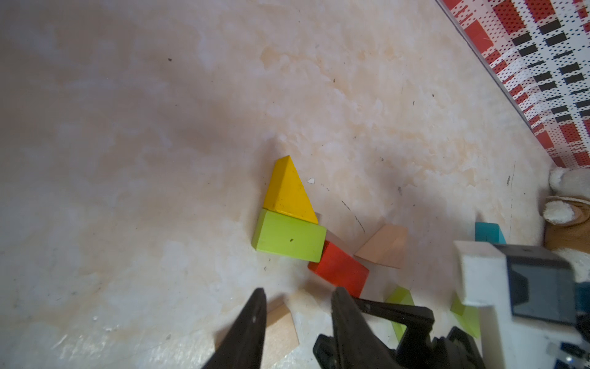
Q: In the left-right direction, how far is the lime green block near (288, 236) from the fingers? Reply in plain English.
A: The lateral move that lines the hand up with the lime green block near (288, 236) is 0.3 in to the left.
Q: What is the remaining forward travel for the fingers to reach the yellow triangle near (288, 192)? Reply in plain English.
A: The approach depth from the fingertips to the yellow triangle near (288, 192) is about 2.9 in.
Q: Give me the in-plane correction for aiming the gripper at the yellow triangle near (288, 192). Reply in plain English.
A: Depth aside, aligning with the yellow triangle near (288, 192) needs a move of 0.3 in to the left and 0.5 in up.
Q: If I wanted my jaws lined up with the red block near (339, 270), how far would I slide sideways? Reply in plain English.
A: The arm's lateral step to align the jaws with the red block near (339, 270) is 1.5 in to the right.
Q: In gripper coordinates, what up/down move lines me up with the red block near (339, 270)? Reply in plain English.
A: For the arm to point straight at the red block near (339, 270), its up/down shift in gripper coordinates is 2.6 in down.
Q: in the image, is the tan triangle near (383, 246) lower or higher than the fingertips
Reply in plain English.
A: In the image, the tan triangle near (383, 246) appears higher than the fingertips.
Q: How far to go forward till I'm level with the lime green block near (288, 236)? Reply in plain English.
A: The gripper's remaining advance to be level with the lime green block near (288, 236) is 2.8 in.
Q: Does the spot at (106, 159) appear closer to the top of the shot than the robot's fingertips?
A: Yes.
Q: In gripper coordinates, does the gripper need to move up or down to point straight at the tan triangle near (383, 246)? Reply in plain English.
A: In gripper coordinates, the vertical direction toward the tan triangle near (383, 246) is down.
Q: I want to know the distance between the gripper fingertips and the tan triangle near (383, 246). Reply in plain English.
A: From the end effector fingertips to the tan triangle near (383, 246) it is 5.8 in.
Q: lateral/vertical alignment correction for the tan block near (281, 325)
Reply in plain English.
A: You point straight at the tan block near (281, 325) after moving 0.5 in to the left and 3.2 in down.
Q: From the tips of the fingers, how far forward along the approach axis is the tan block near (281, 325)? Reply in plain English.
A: Along the tool axis, the tan block near (281, 325) sits beyond the tool tip by 1.4 in.
